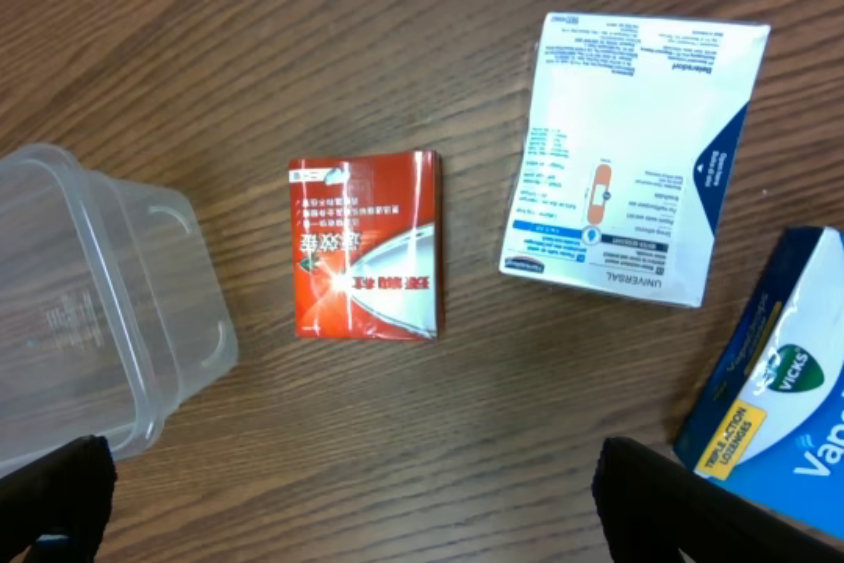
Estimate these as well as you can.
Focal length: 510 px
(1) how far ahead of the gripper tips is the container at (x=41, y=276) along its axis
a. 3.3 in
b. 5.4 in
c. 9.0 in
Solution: c. 9.0 in
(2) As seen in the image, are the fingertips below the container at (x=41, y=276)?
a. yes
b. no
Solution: a. yes
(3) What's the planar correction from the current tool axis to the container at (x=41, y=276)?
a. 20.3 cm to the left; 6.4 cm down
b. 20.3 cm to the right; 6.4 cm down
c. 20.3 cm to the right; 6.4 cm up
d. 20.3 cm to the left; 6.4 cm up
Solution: a. 20.3 cm to the left; 6.4 cm down
